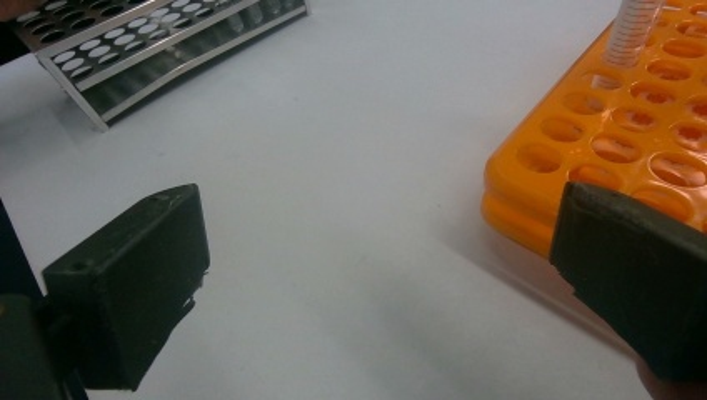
Query: How far is the spot at (132, 337) from where the picture was taken?
Result: 6.3 centimeters
Query: Depth estimate for the metal rack at (159, 50), please.
Result: 30.9 centimeters
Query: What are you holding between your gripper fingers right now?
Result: Nothing, the gripper is open and empty.
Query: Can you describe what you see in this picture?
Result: Two dark gripper fingers are spread open over a white surface, with a metal rack full of round holes at the upper left and an orange rack with round holes holding a clear ridged tube on the right.
